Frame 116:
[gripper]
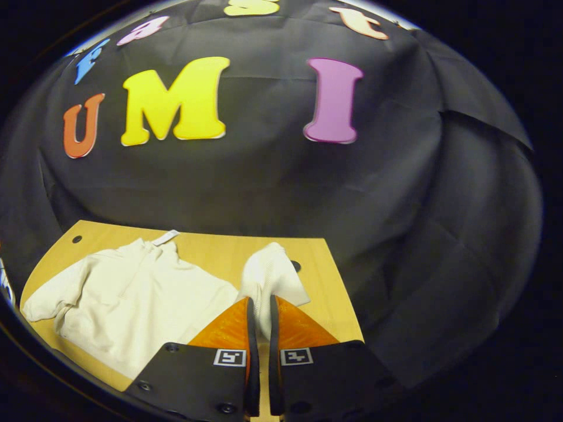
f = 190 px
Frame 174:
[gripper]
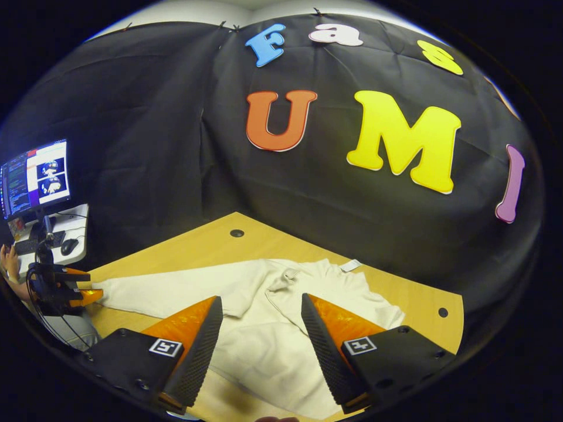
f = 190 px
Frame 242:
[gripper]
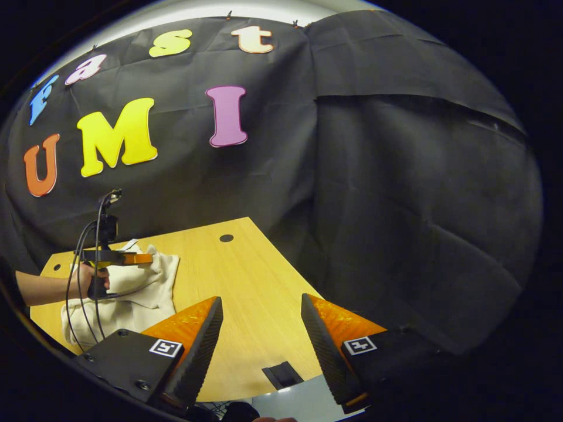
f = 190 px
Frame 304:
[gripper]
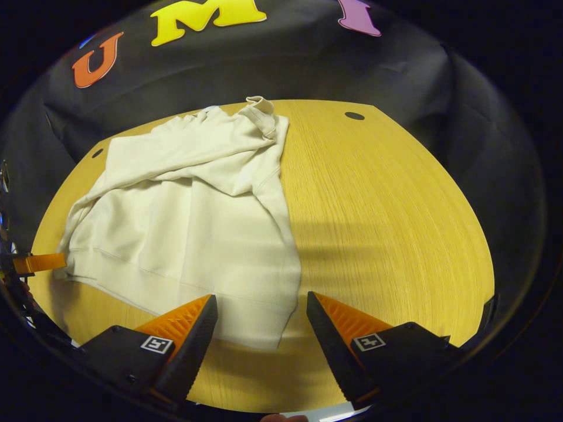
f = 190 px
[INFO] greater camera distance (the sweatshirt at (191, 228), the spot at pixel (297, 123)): the spot at pixel (297, 123)
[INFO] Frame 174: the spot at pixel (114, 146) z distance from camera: 64.3 cm
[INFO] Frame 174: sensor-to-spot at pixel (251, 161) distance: 75.0 cm
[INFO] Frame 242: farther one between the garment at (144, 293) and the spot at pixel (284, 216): the spot at pixel (284, 216)
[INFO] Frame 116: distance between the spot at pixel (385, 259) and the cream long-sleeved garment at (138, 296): 82.7 cm
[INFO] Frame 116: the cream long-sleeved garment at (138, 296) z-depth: 29.5 cm
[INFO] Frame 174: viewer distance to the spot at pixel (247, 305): 36.6 cm
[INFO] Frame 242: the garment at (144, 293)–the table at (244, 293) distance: 27.3 cm
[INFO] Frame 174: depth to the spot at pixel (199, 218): 94.1 cm
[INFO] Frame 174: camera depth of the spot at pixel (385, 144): 47.6 cm
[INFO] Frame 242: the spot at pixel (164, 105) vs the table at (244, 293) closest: the table at (244, 293)
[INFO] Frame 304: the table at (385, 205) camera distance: 22.1 cm
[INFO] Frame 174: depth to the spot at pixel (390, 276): 54.0 cm
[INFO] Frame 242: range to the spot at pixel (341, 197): 72.6 cm
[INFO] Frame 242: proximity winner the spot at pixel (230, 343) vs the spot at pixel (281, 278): the spot at pixel (230, 343)
